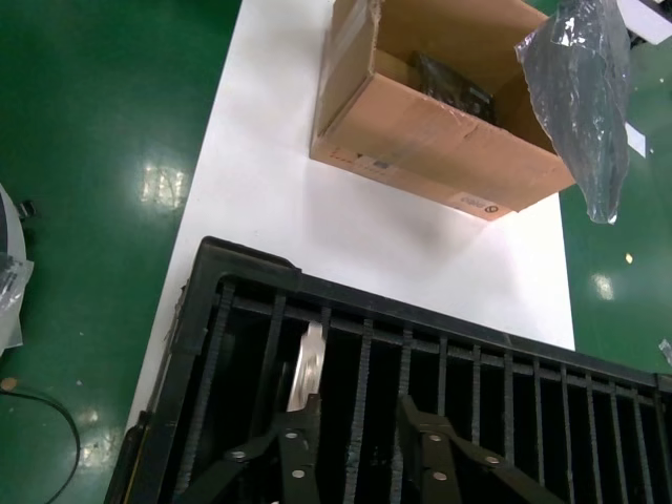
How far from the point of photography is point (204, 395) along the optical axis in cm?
27.2

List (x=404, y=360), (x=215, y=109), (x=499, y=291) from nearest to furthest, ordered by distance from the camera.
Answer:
(x=404, y=360) → (x=215, y=109) → (x=499, y=291)

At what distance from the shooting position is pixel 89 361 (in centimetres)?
95.3

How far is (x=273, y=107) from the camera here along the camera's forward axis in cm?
52.8

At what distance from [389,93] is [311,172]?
0.516 feet

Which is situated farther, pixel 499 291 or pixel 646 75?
pixel 646 75

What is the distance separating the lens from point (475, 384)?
38.0 centimetres

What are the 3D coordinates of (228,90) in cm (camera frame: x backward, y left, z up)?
(-50.7, 13.6, 20.3)

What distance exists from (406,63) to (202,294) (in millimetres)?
539

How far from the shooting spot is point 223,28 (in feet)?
4.616

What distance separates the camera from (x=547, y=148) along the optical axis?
22.11 inches

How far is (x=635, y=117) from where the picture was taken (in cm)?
252.8

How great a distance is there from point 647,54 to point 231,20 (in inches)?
117.38

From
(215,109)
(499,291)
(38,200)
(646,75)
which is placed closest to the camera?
(215,109)

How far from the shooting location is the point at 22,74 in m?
1.082

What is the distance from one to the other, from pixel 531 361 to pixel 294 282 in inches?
10.73

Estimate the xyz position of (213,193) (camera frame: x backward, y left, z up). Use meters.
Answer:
(-0.460, 0.139, 0.068)

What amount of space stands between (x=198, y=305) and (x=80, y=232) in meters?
0.944

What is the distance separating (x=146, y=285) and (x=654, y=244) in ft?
8.270

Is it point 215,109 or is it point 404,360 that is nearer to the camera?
point 404,360

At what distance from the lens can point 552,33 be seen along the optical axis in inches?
10.27

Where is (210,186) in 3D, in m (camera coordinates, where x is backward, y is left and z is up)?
(-0.461, 0.143, 0.077)
